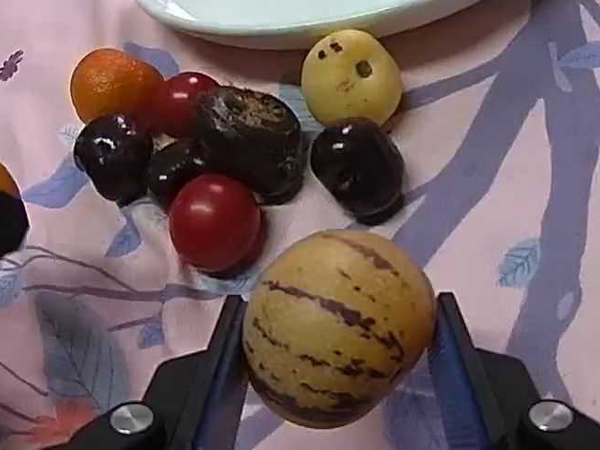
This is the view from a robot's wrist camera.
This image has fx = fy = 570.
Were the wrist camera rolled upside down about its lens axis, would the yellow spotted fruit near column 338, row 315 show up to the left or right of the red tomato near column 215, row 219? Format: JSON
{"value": "left"}
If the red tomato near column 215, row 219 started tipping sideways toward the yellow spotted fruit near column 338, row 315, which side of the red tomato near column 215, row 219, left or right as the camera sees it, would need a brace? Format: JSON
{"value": "right"}
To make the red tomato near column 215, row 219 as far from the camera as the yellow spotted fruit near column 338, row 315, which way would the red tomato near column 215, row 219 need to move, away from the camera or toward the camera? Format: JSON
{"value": "toward the camera"}
